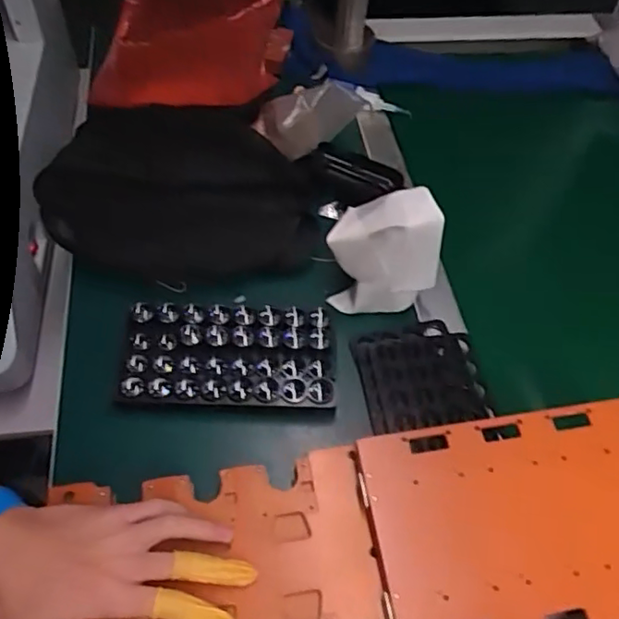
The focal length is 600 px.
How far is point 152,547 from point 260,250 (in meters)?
0.31

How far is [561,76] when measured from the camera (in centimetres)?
88.8

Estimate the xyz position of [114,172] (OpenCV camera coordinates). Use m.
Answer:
(-0.217, -0.152, 0.668)

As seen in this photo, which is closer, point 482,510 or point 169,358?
point 482,510

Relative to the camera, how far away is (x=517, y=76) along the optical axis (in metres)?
0.89

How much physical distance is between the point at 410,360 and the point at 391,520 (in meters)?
0.17

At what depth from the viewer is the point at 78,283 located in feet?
1.96

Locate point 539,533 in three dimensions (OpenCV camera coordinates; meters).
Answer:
(0.167, 0.163, 0.438)

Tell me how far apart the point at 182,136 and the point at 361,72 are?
27.9 centimetres

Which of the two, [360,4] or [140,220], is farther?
[360,4]

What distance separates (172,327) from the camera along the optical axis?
0.56m

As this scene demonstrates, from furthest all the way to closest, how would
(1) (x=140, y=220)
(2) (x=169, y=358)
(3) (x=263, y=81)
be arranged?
(3) (x=263, y=81)
(1) (x=140, y=220)
(2) (x=169, y=358)

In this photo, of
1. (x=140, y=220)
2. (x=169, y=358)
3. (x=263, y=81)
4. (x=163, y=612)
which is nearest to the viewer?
(x=163, y=612)

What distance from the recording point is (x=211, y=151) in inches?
26.99

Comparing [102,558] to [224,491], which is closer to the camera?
[102,558]

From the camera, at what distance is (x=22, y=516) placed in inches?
16.33

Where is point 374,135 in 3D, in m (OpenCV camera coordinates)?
(0.083, -0.223, 0.770)

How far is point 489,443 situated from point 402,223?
198 mm

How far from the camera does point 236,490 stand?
0.47m

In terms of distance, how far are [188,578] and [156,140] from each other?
1.580 feet

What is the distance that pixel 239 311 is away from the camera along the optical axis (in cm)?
56.0

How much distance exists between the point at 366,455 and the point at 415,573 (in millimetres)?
89

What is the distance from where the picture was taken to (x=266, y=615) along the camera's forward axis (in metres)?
0.42
